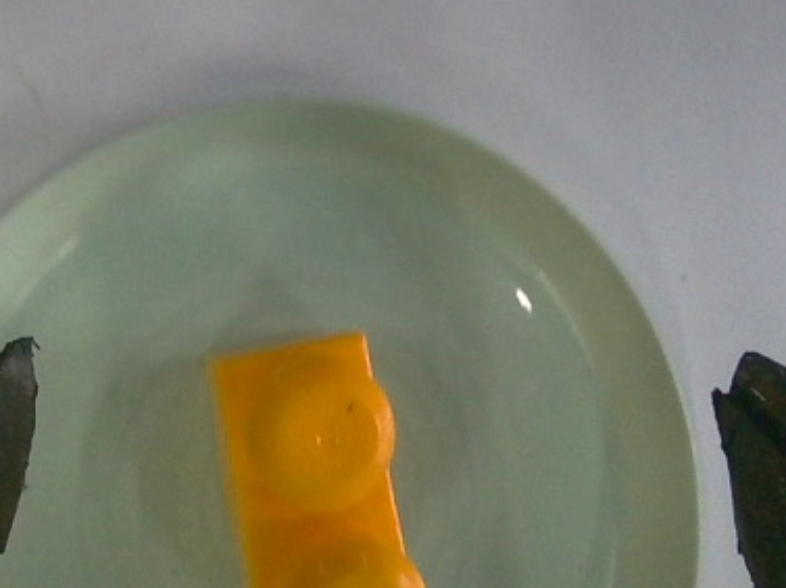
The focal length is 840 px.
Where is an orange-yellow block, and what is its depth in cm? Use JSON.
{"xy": [305, 409], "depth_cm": 14.5}
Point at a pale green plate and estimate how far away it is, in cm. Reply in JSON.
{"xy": [226, 230], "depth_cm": 19.9}
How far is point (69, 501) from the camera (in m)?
0.18
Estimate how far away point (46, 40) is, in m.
0.20
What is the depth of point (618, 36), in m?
0.24
